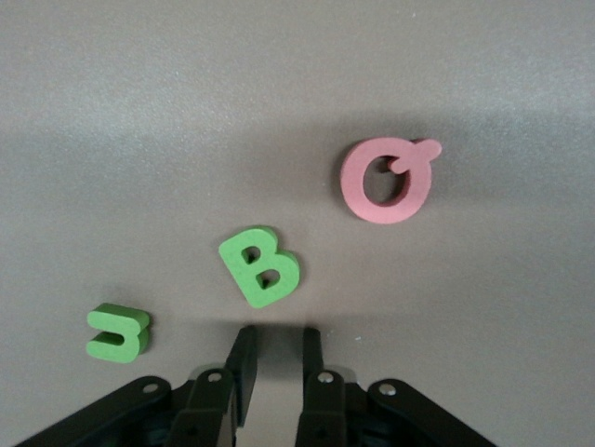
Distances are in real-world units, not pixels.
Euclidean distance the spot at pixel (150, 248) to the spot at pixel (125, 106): 58 mm
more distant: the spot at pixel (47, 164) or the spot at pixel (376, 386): the spot at pixel (47, 164)
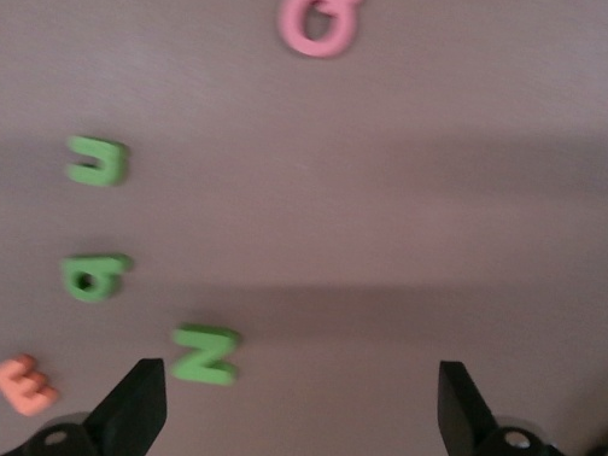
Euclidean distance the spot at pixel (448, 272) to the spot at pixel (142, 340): 173 mm
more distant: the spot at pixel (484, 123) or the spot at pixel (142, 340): the spot at pixel (142, 340)
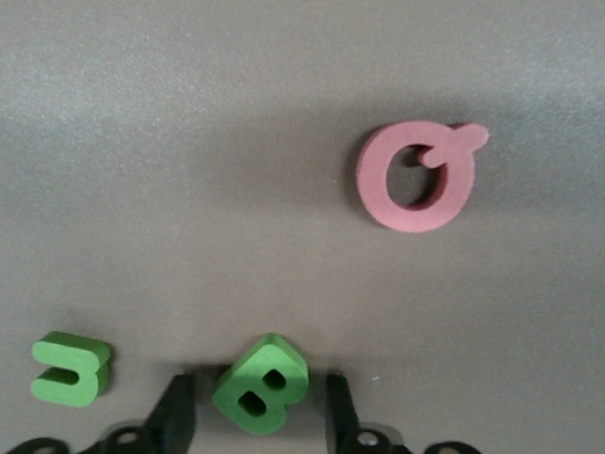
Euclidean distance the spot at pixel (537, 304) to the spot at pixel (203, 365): 113 mm
